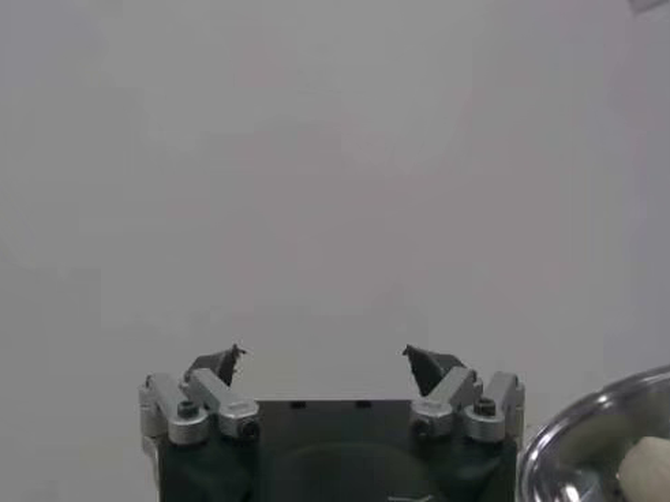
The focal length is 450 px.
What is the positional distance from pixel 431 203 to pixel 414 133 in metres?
0.102

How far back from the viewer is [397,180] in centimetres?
63.5

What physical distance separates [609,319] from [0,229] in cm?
85.0

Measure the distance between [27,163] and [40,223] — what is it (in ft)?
0.259

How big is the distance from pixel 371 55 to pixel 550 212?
0.344 meters

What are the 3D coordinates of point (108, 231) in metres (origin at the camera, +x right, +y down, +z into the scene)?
(-0.292, -0.025, 0.555)

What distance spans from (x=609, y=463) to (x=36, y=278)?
26.47 inches

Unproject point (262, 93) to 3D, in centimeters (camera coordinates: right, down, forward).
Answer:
(-9.8, -21.3, 60.0)

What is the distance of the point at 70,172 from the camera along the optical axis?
549 millimetres

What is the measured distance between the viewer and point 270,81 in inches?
23.79

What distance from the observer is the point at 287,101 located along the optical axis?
0.606m

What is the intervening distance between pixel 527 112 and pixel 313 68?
1.053 ft

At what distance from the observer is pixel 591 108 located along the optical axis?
2.294ft

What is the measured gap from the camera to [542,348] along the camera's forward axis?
66.9 cm

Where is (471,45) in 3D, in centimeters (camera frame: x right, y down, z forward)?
(19.8, -30.0, 67.1)

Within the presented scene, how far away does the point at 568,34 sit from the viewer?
0.703 metres

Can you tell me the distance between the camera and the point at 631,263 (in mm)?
699

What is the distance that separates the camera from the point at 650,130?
0.713 meters
